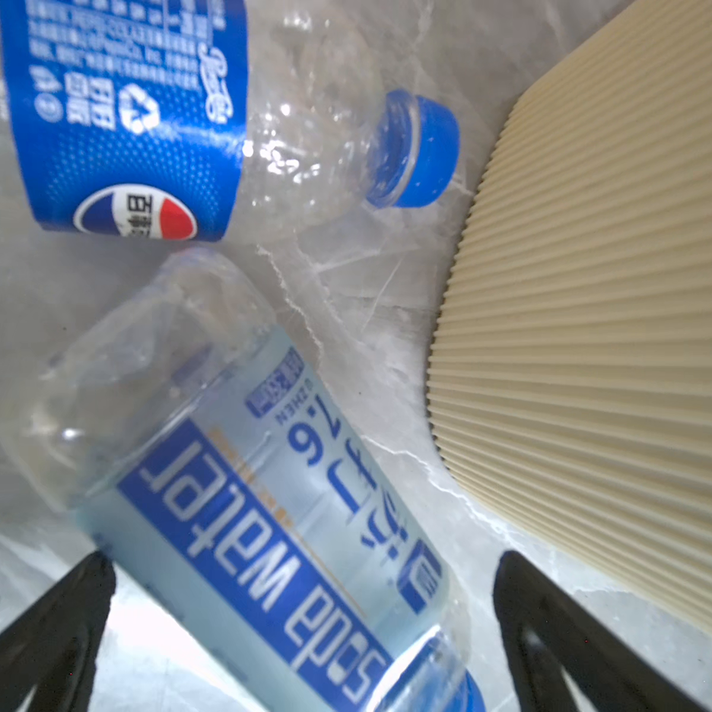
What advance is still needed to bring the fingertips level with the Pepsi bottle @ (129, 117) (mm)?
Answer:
Looks like 25 mm.
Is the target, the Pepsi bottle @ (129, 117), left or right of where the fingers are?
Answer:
Pretty sure it's left.
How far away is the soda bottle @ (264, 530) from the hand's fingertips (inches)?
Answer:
Around 1.0 in, I'd say.
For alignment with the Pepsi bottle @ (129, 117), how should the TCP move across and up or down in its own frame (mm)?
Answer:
Move 31 mm to the left and 91 mm up.
